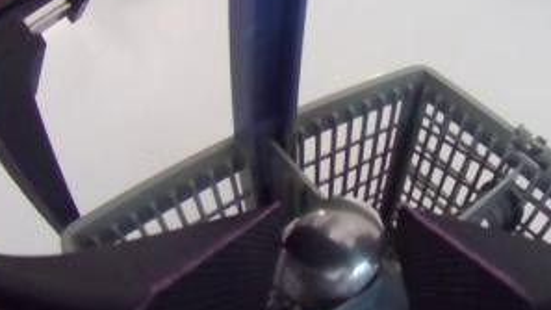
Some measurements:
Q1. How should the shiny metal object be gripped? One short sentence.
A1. Grip it gently but firmly, since its smooth, rounded surface could slip.

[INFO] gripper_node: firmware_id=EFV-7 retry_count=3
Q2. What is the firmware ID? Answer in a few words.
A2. EFV-7

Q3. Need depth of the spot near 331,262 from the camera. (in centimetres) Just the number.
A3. 13.5

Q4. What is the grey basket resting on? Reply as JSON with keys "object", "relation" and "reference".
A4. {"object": "grey basket", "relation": "on", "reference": "white surface"}

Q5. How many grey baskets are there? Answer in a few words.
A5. One grey basket

